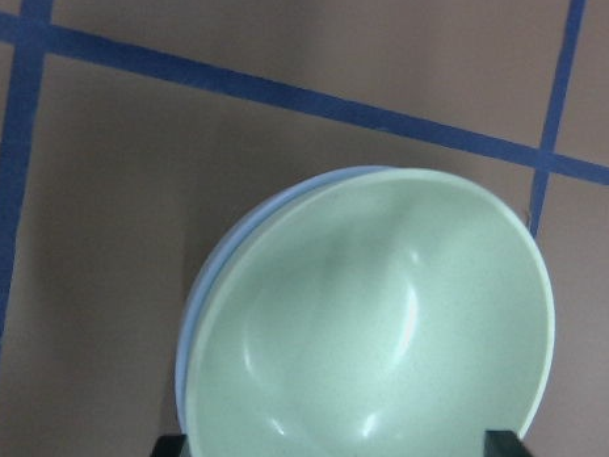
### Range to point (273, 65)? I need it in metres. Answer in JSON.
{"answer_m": 0.247}

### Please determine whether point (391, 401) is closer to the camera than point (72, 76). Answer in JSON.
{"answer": false}

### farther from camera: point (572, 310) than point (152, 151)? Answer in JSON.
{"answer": true}

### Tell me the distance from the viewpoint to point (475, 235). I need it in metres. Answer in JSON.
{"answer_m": 0.238}

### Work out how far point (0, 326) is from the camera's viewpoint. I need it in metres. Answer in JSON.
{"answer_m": 0.217}

